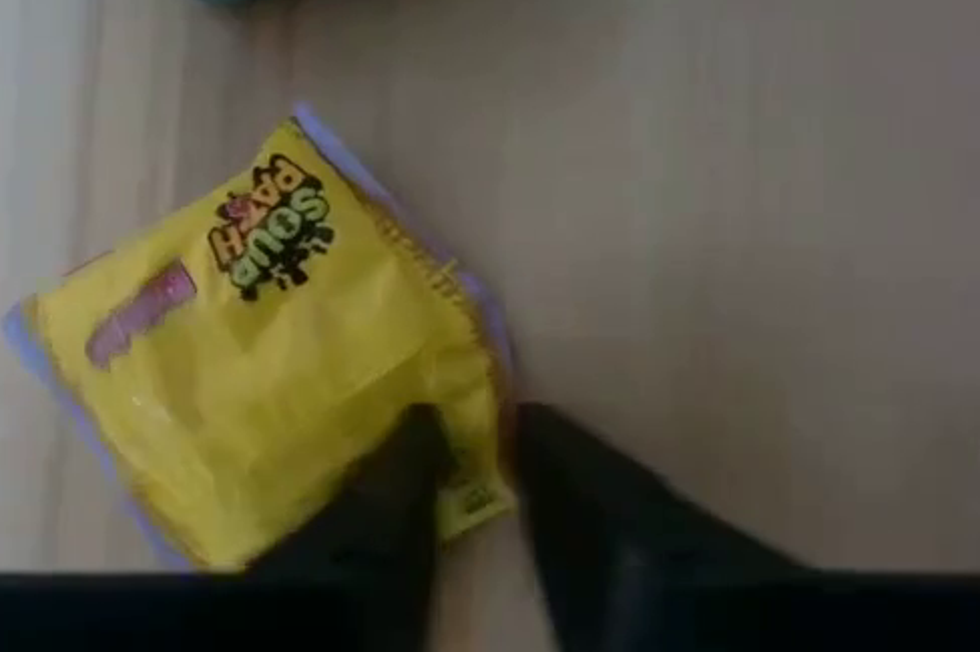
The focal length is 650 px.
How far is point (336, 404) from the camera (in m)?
0.095
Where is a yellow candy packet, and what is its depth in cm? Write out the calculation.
Position in the image: (233, 348)
Edge pixels: (135, 496), (458, 269)
Size in the image = √((458 − 135)² + (496 − 269)²) = 395 px
Physical size ≈ 6.3 cm
Depth = focal length × physical size / size in the image = 650 × 6.3 / 395 = 10.4 cm
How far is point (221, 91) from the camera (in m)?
0.122
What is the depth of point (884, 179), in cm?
8.8
